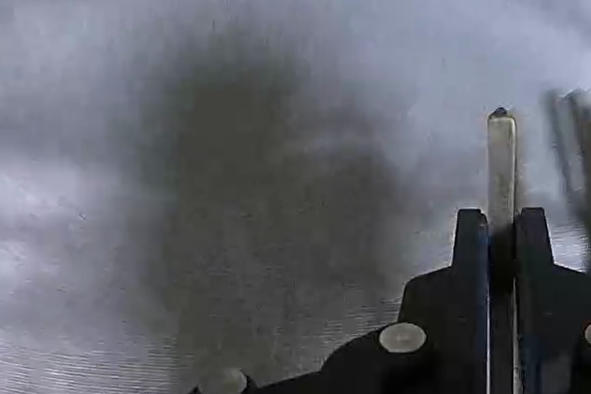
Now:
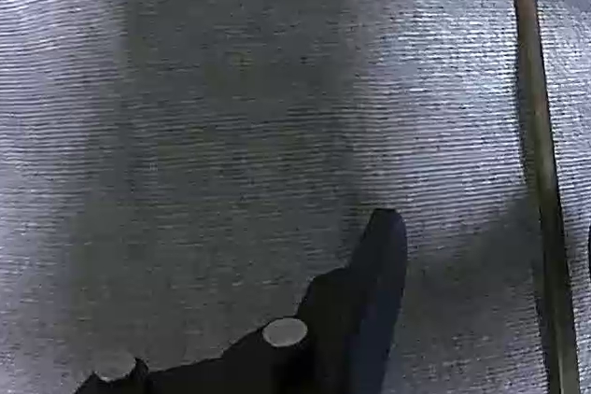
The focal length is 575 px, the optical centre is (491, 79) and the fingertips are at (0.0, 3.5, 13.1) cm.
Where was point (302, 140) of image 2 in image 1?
[327, 324]
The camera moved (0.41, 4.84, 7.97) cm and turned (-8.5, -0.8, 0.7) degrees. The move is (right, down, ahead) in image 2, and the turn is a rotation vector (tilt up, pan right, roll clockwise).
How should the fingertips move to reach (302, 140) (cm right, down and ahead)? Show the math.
Same point in image 1: (327, 324)
Lens distortion: too large to triangulate
Depth ≈ 13.7 cm
Right of the camera ≈ -4.7 cm
Down from the camera ≈ 1.5 cm
From the fingertips = (right, down, depth) - fingertips = (-4.7, 1.5, 13.7) - (0.0, 3.5, 13.1) = (-4.7, -2.0, 0.6) cm
Between the fingers? maybe
